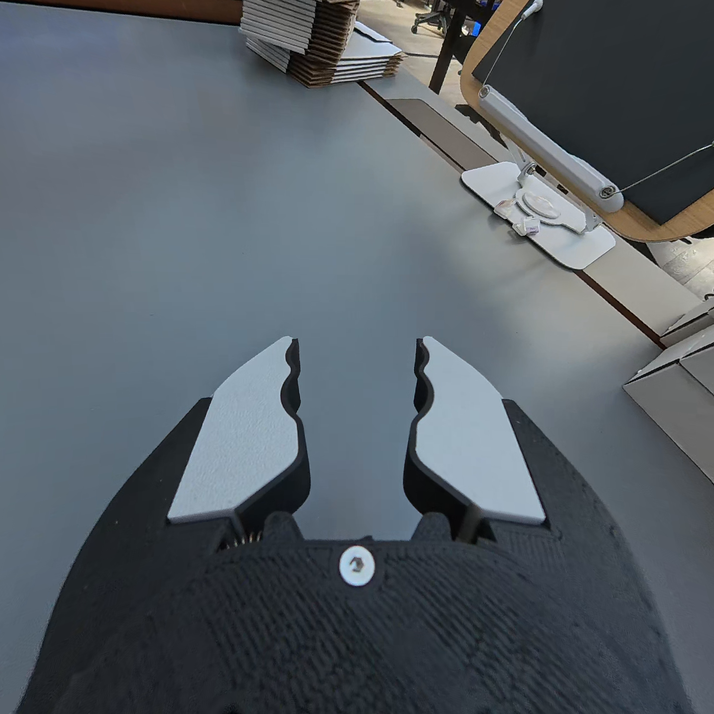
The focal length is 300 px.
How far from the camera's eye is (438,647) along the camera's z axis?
41 millimetres

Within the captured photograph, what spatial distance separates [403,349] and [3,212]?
0.353 metres

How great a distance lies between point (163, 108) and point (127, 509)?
0.501m

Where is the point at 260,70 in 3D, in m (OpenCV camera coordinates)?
(-0.159, -0.472, 0.493)

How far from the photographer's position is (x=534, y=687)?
0.126 ft

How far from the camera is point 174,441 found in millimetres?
77

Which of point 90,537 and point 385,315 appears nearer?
point 90,537

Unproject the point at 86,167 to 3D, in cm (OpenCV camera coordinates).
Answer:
(-26.5, -18.6, 29.4)

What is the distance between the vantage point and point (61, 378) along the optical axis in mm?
195

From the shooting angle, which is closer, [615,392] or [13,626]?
[13,626]

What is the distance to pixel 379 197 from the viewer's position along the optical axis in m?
0.384

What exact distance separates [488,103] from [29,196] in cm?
47.8

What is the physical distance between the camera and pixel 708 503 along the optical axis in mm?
260

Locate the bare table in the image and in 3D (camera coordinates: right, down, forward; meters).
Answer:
(193, 193), at (-0.169, -0.169, 0.311)

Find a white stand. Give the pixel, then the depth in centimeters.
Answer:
[561, 237], 43.2 centimeters

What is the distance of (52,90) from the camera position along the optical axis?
0.342 metres

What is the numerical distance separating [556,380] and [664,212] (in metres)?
0.180

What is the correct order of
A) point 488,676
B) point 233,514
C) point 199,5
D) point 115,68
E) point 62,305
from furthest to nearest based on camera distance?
1. point 199,5
2. point 115,68
3. point 62,305
4. point 233,514
5. point 488,676

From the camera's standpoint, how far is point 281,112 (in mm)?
436
